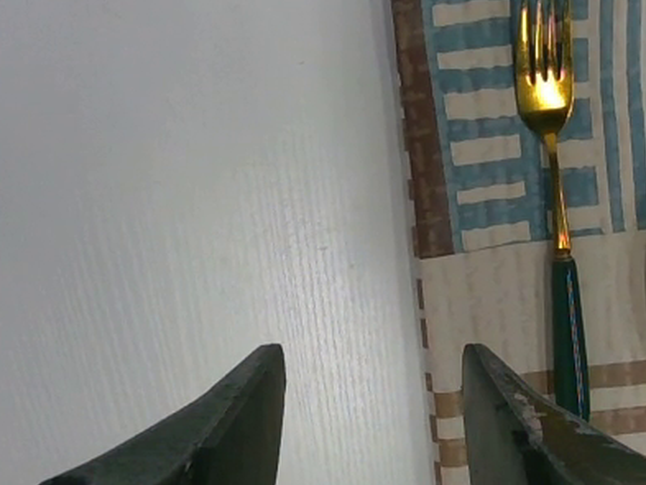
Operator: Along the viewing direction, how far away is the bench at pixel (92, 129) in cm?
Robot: 29.5 cm
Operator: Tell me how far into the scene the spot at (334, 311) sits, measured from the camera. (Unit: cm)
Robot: 29.5 cm
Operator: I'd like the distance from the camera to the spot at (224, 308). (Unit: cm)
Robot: 30.1 cm
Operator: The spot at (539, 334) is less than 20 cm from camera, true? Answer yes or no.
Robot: no
